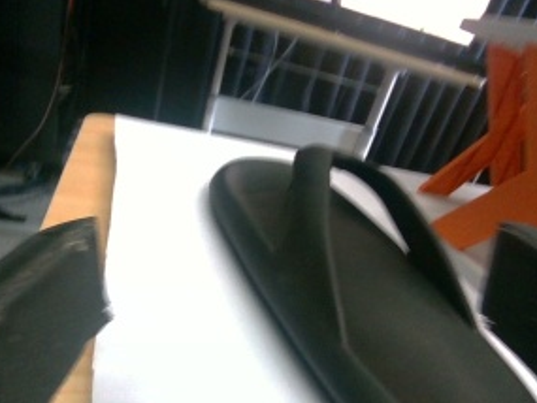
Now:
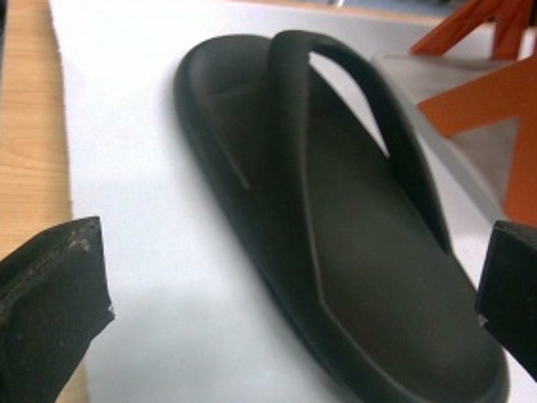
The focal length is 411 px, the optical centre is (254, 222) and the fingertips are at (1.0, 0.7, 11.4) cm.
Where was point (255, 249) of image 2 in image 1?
[277, 304]
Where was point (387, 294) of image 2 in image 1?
[412, 355]
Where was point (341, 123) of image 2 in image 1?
[363, 227]
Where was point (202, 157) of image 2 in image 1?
[231, 236]
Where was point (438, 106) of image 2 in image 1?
[450, 221]
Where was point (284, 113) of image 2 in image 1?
[308, 193]
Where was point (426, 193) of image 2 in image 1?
[445, 273]
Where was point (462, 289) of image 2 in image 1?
[491, 361]
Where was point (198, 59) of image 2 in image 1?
[234, 168]
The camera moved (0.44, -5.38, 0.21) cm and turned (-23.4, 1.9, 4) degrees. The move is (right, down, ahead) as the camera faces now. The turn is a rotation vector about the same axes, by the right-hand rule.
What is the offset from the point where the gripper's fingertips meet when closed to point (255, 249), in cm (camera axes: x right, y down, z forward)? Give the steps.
Same point in image 1: (277, 304)
Lens distortion: small
With the camera's turn undone = (277, 304) rotated by (23.4, -1.9, -4) degrees = (263, 133)
Disparity in y = 133 - 249 = -116 px
Pixels from centre = 133 - 222 = -89 px
Depth = (focal length * move down - pixels from centre * move ahead) / disparity = (411 * (-5.38) - (-89) * 0.21) / (-116) = (-2211.18 - (-18.69)) / (-116) = -2192.49 / (-116) = 18.9 cm
Right of the camera = (x - centre x) * depth / focal length = (255 - 254) * 18.9 / 411 = 0.0 cm
Down from the camera = (y - centre y) * depth / focal length = (249 - 222) * 18.9 / 411 = 1.2 cm
From the fingertips = (right, down, depth) - fingertips = (0.0, 1.2, 18.9) - (1.0, 0.7, 11.4) = (-1.0, 0.5, 7.5) cm
Would the fingertips close on that exact spot? no
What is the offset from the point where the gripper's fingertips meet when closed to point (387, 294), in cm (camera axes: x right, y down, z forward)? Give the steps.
Same point in image 1: (412, 355)
Lens distortion: small
With the camera's turn undone = (412, 355) rotated by (23.4, -1.9, -4) degrees = (393, 172)
Disparity in y = 172 - 294 = -122 px
Pixels from centre = 172 - 222 = -50 px
Depth = (focal length * move down - pixels from centre * move ahead) / disparity = (411 * (-5.38) - (-50) * 0.21) / (-122) = (-2211.18 - (-10.5)) / (-122) = -2200.68 / (-122) = 18.0 cm
Right of the camera = (x - centre x) * depth / focal length = (387 - 254) * 18.0 / 411 = 5.8 cm
Down from the camera = (y - centre y) * depth / focal length = (294 - 222) * 18.0 / 411 = 3.2 cm
From the fingertips = (right, down, depth) - fingertips = (5.8, 3.2, 18.0) - (1.0, 0.7, 11.4) = (4.8, 2.5, 6.6) cm
Would the fingertips close on that exact spot? no
